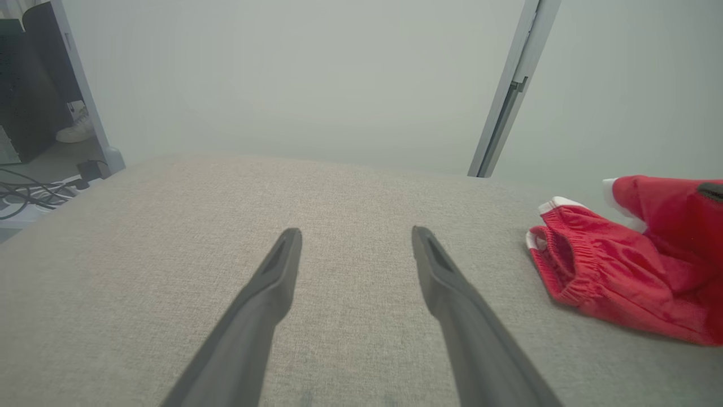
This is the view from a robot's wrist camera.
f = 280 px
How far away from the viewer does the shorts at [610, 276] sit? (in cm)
20.4
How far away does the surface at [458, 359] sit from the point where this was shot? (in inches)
2.6
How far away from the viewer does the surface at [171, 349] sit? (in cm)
17.3
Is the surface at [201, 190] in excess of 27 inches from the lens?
No.
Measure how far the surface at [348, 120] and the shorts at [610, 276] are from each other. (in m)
0.566
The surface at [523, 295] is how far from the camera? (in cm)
23.0
